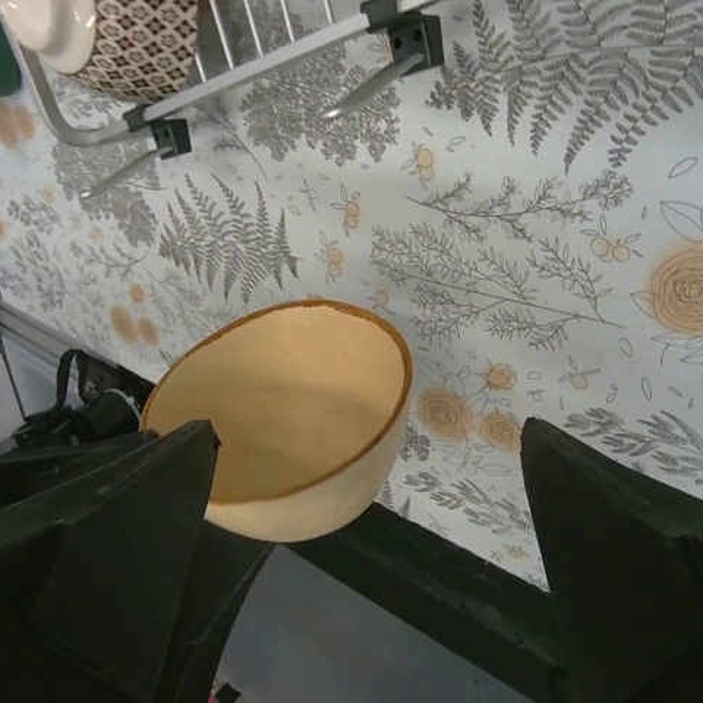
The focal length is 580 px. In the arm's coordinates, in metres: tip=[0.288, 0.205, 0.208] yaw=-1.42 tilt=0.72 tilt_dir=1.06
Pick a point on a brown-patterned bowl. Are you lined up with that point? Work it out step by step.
Brown-patterned bowl: at (129, 50)
Spot straight below the gripper: (586, 261)
Gap right in the image ≈ -0.225 m
Gap up in the image ≈ 0.098 m
Image right, in the arm's axes = (cos(yaw), sin(yaw)) = (cos(-1.42), sin(-1.42)) = (0.150, -0.989)
Image up, in the arm's axes = (-sin(yaw), cos(yaw)) = (0.989, 0.150)
Move = gap right × image right + gap up × image up = -0.225 × (0.150, -0.989) + 0.098 × (0.989, 0.150) = (0.063, 0.237) m
Goal = tip + move = (0.288, 0.205) + (0.063, 0.237) = (0.351, 0.442) m
Length of the move = √(0.063² + 0.237²) = 0.245 m
Lined up (within 0.02 m)? 0.245 ≥ 0.02, so no
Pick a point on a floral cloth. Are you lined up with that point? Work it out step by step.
Floral cloth: at (588, 213)
Spot straight below the gripper: (586, 261)
Gap right in the image ≈ -0.003 m
Gap up in the image ≈ 0.024 m
Image right, in the arm's axes = (cos(yaw), sin(yaw)) = (cos(-1.42), sin(-1.42)) = (0.150, -0.989)
Image up, in the arm's axes = (-sin(yaw), cos(yaw)) = (0.989, 0.150)
Move = gap right × image right + gap up × image up = -0.003 × (0.150, -0.989) + 0.024 × (0.989, 0.150) = (0.023, 0.007) m
Goal = tip + move = (0.288, 0.205) + (0.023, 0.007) = (0.311, 0.212) m
Length of the move = √(0.023² + 0.007²) = 0.024 m
Lined up (within 0.02 m)? 0.024 ≥ 0.02, so no
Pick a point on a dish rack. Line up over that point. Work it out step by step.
Dish rack: at (416, 37)
Spot straight below the gripper: (586, 261)
Gap right in the image ≈ -0.068 m
Gap up in the image ≈ 0.098 m
Image right, in the arm's axes = (cos(yaw), sin(yaw)) = (cos(-1.42), sin(-1.42)) = (0.150, -0.989)
Image up, in the arm's axes = (-sin(yaw), cos(yaw)) = (0.989, 0.150)
Move = gap right × image right + gap up × image up = -0.068 × (0.150, -0.989) + 0.098 × (0.989, 0.150) = (0.087, 0.082) m
Goal = tip + move = (0.288, 0.205) + (0.087, 0.082) = (0.375, 0.287) m
Length of the move = √(0.087² + 0.082²) = 0.120 m
Lined up before moving (within 0.02 m)? 0.120 ≥ 0.02, so no
